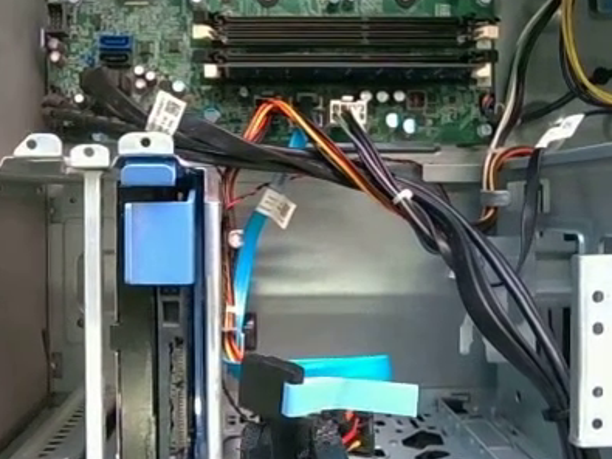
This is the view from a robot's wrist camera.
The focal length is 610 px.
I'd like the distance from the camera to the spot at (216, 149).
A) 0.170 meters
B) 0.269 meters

B)

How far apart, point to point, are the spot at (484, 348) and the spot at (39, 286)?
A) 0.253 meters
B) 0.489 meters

A)

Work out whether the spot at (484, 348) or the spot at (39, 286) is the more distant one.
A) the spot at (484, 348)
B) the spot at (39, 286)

A)

